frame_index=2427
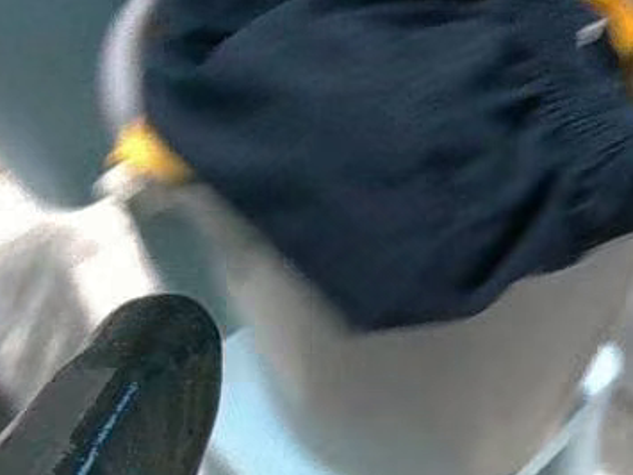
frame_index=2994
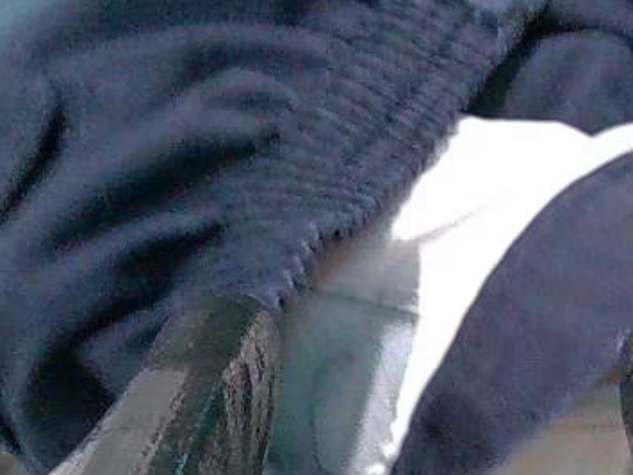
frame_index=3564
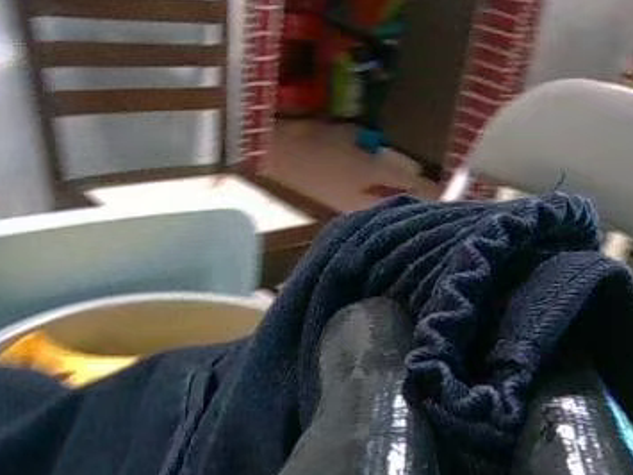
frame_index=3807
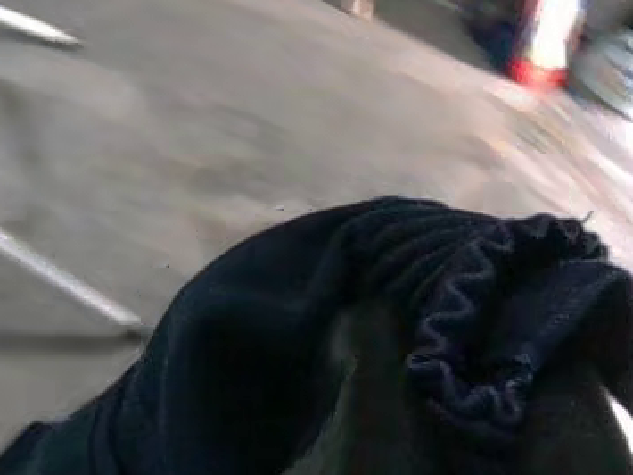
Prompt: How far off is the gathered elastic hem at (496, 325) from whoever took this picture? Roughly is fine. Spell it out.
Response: Seventy-four millimetres

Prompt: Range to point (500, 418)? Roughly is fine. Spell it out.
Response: Sixty-four millimetres

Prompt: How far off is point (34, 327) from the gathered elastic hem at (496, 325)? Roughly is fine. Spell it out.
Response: Eight hundred ninety-nine millimetres

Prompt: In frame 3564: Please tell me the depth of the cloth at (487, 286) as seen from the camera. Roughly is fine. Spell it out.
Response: Eighty millimetres

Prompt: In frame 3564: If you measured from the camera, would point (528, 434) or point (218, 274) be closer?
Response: Point (528, 434)

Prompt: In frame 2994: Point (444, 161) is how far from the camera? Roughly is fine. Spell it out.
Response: One hundred fifty-three millimetres

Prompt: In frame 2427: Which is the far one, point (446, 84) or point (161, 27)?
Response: Point (161, 27)

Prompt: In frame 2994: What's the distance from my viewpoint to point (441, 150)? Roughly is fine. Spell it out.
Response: One hundred fifty-five millimetres

